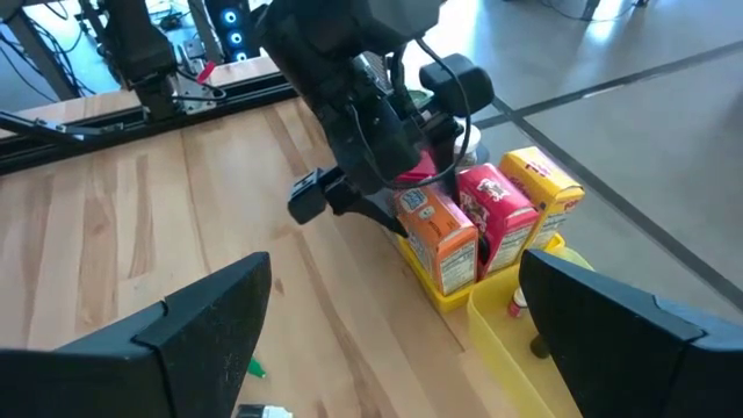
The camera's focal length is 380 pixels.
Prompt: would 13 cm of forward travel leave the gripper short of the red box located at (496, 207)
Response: Yes

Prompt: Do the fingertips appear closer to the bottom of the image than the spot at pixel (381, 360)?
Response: No.

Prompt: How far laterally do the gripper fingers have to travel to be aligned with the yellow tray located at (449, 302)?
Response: Probably 6.6 cm to the right.

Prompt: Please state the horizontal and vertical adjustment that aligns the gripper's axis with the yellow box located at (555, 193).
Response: It's 15.6 cm to the right and 5.1 cm down.

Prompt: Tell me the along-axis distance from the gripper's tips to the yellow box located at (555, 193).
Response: Around 22.4 cm forward.

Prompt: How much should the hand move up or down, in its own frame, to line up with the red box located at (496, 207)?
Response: The up/down offset of the red box located at (496, 207) from the tool axis, in the end effector's frame, is 6.1 cm down.

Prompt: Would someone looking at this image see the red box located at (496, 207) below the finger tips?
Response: No.

